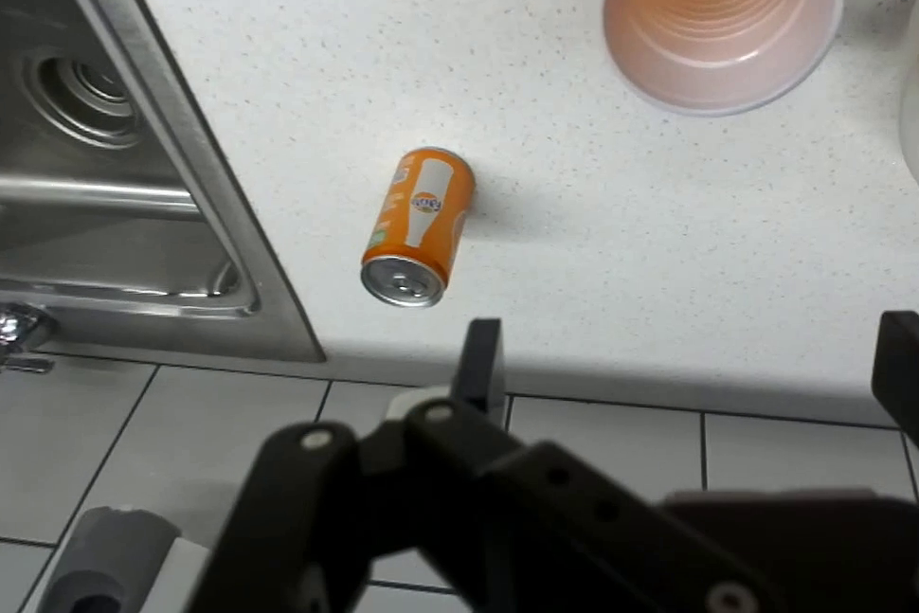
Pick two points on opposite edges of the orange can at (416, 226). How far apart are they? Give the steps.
Real size ≈ 5.6 cm
Opposite edges: (379, 216), (460, 238)
Size in pixels = √((460 − 379)² + (238 − 216)²) = 84 px
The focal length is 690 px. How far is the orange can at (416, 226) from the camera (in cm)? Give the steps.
Depth = focal length × real size / size in pixels = 690 × 5.6 / 84 = 46.0 cm
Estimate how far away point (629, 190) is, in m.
0.50
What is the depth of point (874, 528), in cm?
9.0
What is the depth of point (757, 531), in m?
0.09
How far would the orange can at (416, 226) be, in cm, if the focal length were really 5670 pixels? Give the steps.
Depth = focal length × real size / size in pixels = 5670 × 5.6 / 84 = 378.0 cm
